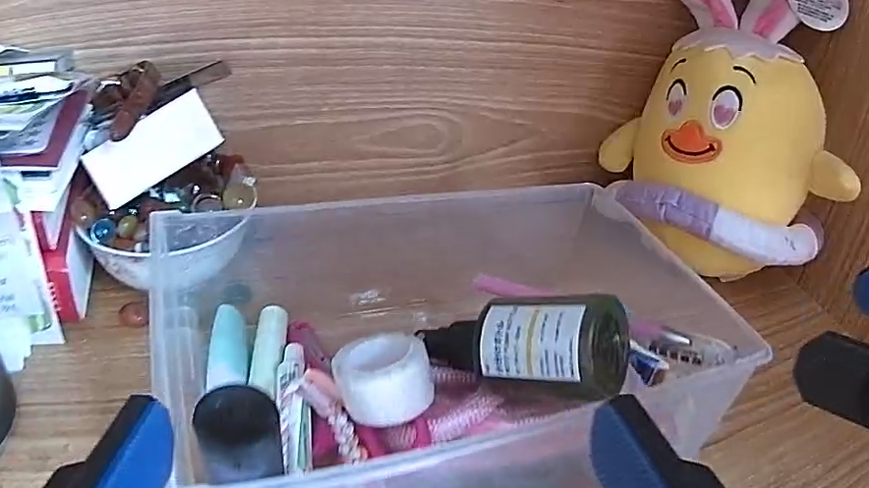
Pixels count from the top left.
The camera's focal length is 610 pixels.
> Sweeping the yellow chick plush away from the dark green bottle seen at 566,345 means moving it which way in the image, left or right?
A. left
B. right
B
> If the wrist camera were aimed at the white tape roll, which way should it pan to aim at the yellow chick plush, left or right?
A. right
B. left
A
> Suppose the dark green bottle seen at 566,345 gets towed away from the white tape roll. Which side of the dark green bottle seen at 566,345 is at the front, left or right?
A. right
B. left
A
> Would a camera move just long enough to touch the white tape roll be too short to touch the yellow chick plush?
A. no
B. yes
B
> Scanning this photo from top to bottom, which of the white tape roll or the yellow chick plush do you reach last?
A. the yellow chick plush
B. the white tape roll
B
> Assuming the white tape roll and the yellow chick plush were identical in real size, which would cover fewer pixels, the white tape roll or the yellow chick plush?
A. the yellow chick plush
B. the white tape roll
A
